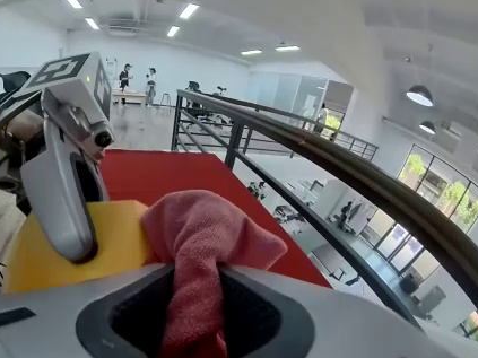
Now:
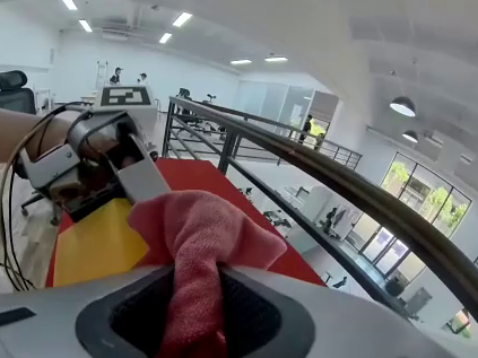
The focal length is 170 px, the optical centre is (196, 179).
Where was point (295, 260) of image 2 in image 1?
[298, 259]
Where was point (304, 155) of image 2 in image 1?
[316, 146]
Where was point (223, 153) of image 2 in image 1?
[229, 146]
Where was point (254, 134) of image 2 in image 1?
[265, 126]
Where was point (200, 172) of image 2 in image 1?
[206, 167]
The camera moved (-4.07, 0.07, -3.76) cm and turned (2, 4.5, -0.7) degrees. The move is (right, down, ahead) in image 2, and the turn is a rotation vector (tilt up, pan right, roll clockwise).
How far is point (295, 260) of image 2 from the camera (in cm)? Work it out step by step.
Same point in image 1: (298, 259)
Lens distortion: too large to triangulate
Depth by eye ~ 40.3 cm
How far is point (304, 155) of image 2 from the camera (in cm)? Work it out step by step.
Same point in image 1: (316, 146)
Lens distortion: too large to triangulate
Depth by eye ~ 53.2 cm
